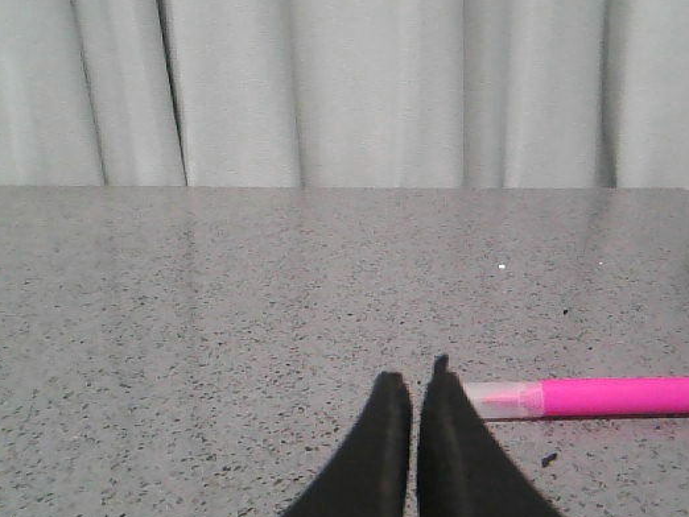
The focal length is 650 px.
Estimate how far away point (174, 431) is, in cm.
27.2
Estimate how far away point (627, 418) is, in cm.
28.7
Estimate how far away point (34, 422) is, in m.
0.277
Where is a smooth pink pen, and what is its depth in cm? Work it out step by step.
Location: (615, 396)
Edges: (609, 377), (610, 415)
Size in the image = √((610 − 609)² + (415 − 377)²) = 38 px
Real size ≈ 1.6 cm
Distance from the camera = focal length × real size ÷ size in the image = 650 × 1.6 ÷ 38 = 27.4 cm
